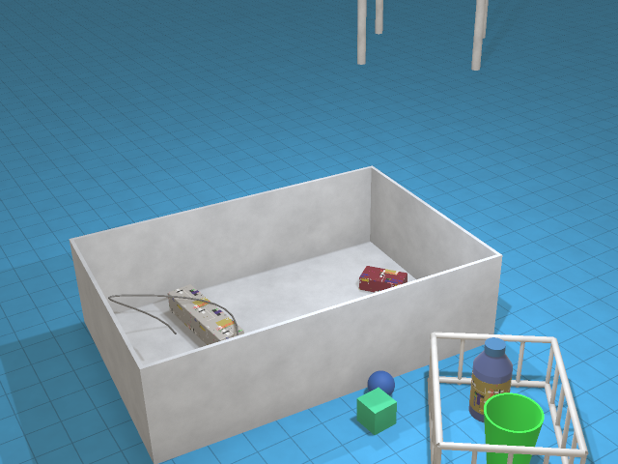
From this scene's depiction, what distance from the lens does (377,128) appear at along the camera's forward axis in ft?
7.391

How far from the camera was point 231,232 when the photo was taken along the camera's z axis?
1528 millimetres

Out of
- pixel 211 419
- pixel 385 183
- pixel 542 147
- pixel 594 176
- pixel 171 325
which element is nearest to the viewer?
pixel 211 419

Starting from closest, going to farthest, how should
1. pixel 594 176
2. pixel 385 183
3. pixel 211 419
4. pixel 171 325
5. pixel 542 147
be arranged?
pixel 211 419, pixel 171 325, pixel 385 183, pixel 594 176, pixel 542 147

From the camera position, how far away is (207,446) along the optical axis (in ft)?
3.897

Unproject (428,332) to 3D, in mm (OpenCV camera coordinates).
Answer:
(190, 160, 1307)

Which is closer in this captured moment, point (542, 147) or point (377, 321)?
point (377, 321)

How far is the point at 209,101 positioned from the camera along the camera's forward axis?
2463 mm

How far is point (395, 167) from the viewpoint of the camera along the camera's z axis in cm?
202.2

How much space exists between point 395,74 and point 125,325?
4.934 feet

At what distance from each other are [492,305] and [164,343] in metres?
0.558

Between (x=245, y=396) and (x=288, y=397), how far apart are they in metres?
0.074

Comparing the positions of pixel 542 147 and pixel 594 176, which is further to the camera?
pixel 542 147

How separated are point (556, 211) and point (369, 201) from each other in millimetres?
451

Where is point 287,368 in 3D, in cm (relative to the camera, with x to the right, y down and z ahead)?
(-3.2, 20.0, 119.8)

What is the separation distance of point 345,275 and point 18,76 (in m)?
1.641

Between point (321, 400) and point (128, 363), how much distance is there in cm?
30.4

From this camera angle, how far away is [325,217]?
1618 mm

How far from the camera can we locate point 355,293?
1527mm

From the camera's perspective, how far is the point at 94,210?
1.852 metres

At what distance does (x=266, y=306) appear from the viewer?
58.79 inches

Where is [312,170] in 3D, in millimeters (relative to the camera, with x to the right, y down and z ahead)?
(8, -151, 2016)

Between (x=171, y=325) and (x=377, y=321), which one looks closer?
(x=377, y=321)
